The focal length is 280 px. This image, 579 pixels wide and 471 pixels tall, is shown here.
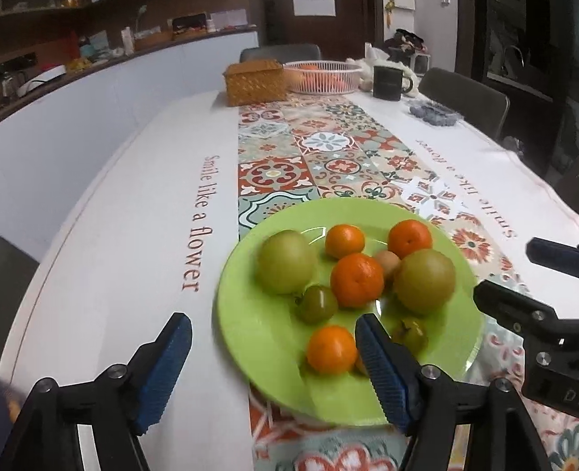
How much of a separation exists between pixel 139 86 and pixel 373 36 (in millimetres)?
1808

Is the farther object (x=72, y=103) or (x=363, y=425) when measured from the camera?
(x=72, y=103)

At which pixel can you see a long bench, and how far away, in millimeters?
(133, 228), 312 millimeters

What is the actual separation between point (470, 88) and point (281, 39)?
1.721 m

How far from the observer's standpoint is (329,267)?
24.5 centimetres

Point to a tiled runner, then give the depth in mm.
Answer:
(321, 153), 426 mm

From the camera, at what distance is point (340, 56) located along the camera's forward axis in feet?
6.302

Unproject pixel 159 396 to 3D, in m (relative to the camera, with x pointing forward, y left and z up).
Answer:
(0.073, 0.043, -0.054)

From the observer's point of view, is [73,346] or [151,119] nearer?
[73,346]

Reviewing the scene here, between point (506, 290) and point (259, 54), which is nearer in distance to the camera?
point (506, 290)

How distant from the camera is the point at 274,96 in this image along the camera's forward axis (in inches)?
26.59

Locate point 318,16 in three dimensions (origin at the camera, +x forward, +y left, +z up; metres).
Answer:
(1.666, -0.258, 1.736)

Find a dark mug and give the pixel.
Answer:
[388, 82]

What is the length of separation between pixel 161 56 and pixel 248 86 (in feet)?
4.047

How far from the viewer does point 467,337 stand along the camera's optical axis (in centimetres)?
16.7

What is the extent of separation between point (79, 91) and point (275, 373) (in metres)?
1.470

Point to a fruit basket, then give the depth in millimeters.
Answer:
(321, 76), 672 millimeters

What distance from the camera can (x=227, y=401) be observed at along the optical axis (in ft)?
0.535

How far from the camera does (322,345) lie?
0.518ft

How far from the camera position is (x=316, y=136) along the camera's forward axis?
0.480 meters

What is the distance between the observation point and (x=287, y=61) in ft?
3.370

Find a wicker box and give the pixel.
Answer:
[255, 81]
